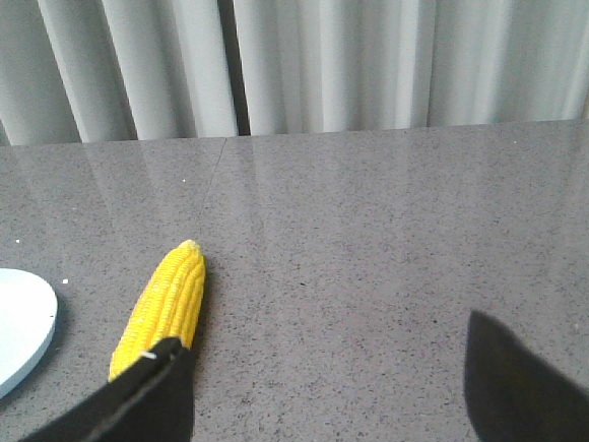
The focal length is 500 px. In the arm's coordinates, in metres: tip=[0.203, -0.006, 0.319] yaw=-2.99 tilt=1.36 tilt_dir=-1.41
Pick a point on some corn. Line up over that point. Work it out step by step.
Corn: at (166, 312)
Spot straight below the gripper: below the image
Gap right in the image ~ -0.134 m
Gap up in the image ~ 0.206 m
Image right, in the arm's axes = (cos(yaw), sin(yaw)) = (cos(-2.99), sin(-2.99)) = (-0.989, -0.151)
Image up, in the arm's axes = (-sin(yaw), cos(yaw)) = (0.151, -0.989)
Move = gap right * image right + gap up * image up = -0.134 * (-0.989, -0.151) + 0.206 * (0.151, -0.989) = (0.164, -0.183) m
Target = tip + move = (0.203, -0.006) + (0.164, -0.183) = (0.367, -0.189) m
Distance to move = sqrt(0.164**2 + (-0.183)**2) = 0.246 m
Lined up to begin with (within 0.02 m)? 0.246 >= 0.02, so no
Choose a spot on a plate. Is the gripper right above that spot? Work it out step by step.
Plate: at (27, 300)
Spot straight below the gripper: below the image
Gap right in the image ~ -0.280 m
Gap up in the image ~ 0.264 m
Image right, in the arm's axes = (cos(yaw), sin(yaw)) = (cos(-2.99), sin(-2.99)) = (-0.989, -0.151)
Image up, in the arm's axes = (-sin(yaw), cos(yaw)) = (0.151, -0.989)
Move = gap right * image right + gap up * image up = -0.280 * (-0.989, -0.151) + 0.264 * (0.151, -0.989) = (0.317, -0.219) m
Target = tip + move = (0.203, -0.006) + (0.317, -0.219) = (0.520, -0.225) m
Distance to move = sqrt(0.317**2 + (-0.219)**2) = 0.385 m
Lined up (within 0.02 m)? 0.385 >= 0.02, so no
